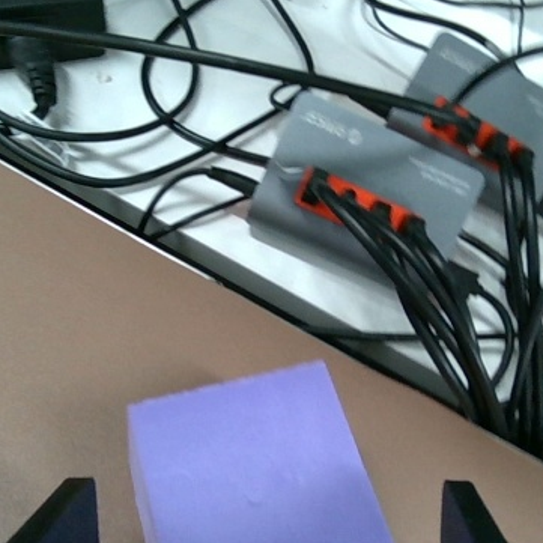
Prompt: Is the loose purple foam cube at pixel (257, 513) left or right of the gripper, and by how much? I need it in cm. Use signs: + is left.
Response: 0.2

